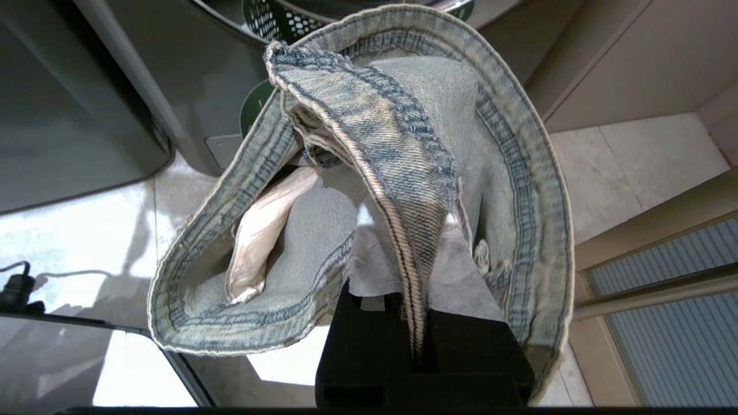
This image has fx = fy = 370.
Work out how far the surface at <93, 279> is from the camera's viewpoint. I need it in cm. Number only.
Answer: 63.9
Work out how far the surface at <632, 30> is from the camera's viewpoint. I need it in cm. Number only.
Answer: 58.8
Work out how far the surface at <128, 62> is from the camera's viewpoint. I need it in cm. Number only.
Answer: 45.7
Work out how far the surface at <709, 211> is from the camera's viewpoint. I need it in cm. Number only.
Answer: 43.2
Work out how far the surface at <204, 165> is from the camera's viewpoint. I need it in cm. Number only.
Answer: 68.6
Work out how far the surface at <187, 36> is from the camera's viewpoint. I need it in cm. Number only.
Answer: 42.8
